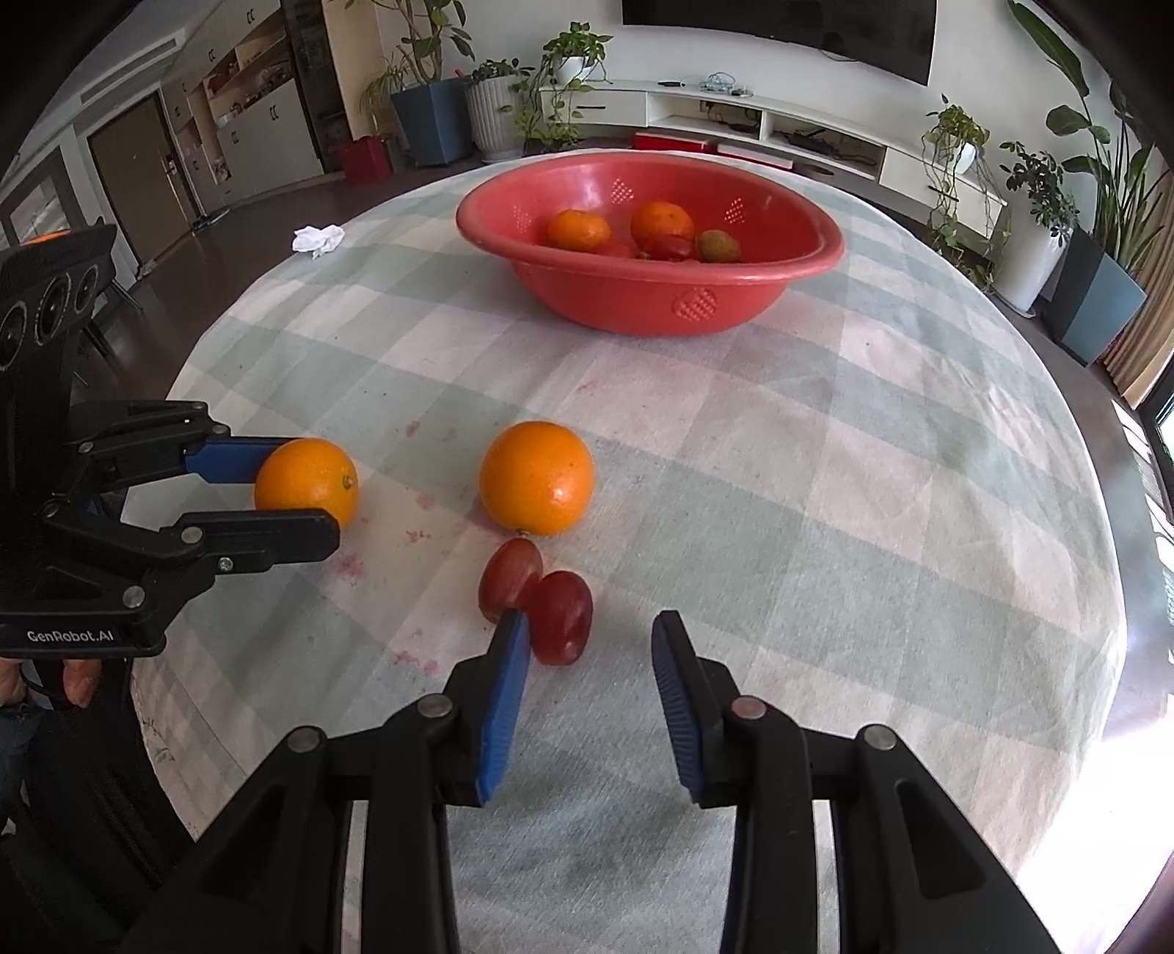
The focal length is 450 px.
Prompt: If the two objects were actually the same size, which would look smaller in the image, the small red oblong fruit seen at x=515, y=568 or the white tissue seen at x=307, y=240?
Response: the white tissue

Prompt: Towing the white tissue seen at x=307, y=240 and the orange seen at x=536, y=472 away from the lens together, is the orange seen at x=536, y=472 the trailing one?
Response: yes

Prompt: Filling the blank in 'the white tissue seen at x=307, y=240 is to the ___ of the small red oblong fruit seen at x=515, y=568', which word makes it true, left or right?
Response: left

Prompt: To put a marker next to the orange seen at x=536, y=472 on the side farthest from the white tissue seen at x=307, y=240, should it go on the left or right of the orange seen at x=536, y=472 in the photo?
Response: right

